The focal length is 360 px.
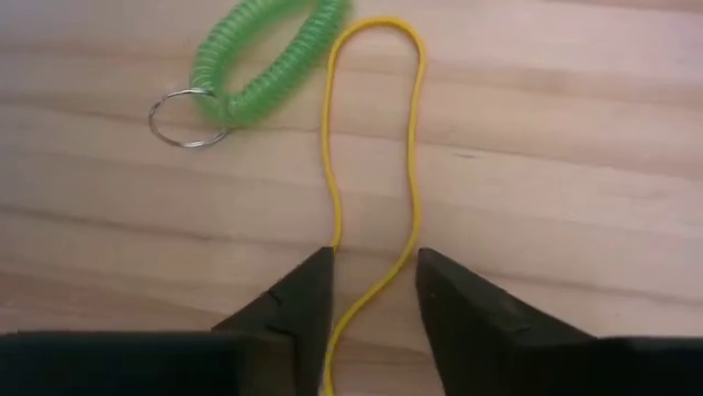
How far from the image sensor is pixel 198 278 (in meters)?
0.117

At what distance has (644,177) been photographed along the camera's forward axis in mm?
101

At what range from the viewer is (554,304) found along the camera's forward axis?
102 millimetres

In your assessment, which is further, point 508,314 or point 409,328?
point 409,328

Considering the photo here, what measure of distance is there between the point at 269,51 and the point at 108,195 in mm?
76

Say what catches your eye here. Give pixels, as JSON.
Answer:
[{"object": "thin yellow rubber band", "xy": [411, 165]}]

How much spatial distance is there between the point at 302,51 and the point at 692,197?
0.400 ft

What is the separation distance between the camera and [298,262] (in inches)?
4.45

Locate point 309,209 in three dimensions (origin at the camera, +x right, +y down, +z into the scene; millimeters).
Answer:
(-13, 3, 114)

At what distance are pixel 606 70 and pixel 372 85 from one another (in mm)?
70

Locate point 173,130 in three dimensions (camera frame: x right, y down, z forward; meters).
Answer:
(-0.061, -0.024, 0.123)

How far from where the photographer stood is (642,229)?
0.329 feet

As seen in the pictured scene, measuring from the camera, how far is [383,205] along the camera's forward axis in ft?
0.363

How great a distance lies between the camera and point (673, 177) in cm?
10.0

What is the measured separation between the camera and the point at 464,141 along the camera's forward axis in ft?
0.357

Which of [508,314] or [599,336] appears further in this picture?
[599,336]

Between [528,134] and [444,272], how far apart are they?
0.052 metres

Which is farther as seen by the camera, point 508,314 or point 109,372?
point 508,314
